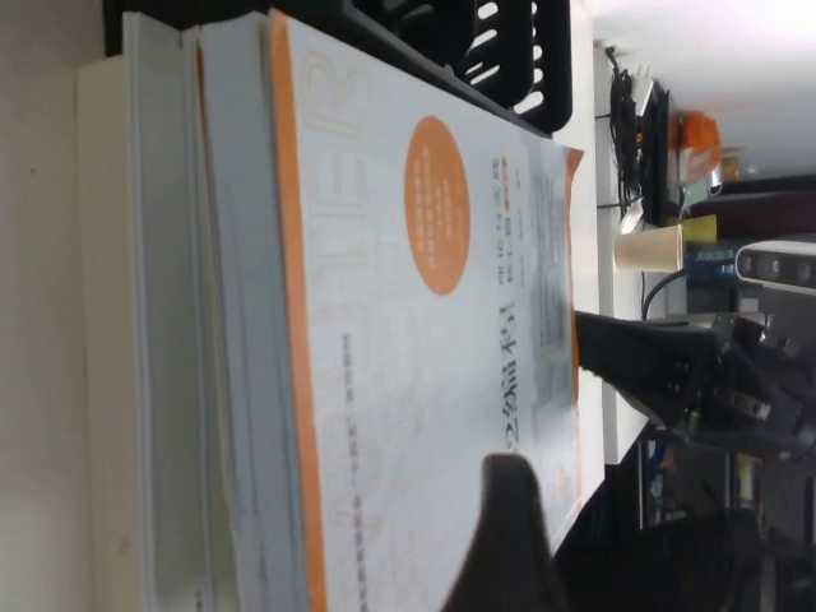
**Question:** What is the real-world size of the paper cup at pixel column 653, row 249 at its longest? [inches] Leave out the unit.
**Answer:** 3.9

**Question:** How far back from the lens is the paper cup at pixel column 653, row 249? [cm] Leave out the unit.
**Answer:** 120.4

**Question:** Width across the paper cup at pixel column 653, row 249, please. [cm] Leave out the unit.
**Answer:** 6.4

